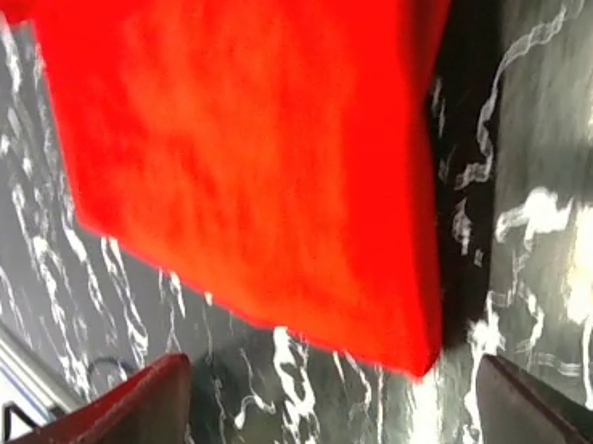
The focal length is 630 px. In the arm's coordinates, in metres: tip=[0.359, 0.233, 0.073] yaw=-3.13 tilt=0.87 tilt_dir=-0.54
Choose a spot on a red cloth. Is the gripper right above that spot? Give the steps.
Red cloth: at (238, 41)
Where the gripper would land: (481, 284)
Offset right in the picture ≈ -0.084 m
Offset up in the picture ≈ 0.064 m
Picture right, in the arm's axes = (cos(yaw), sin(yaw)) = (cos(-3.13), sin(-3.13)) = (-1.000, -0.012)
Picture up, in the arm's axes = (-sin(yaw), cos(yaw)) = (0.012, -1.000)
Move = offset right × picture right + offset up × picture up = -0.084 × (-1.000, -0.012) + 0.064 × (0.012, -1.000) = (0.085, -0.063) m
Goal = tip + move = (0.359, 0.233) + (0.085, -0.063) = (0.444, 0.170) m
Distance to move = √(0.085² + (-0.063)²) = 0.106 m
Lined up (within 0.02 m)? 0.106 ≥ 0.02, so no
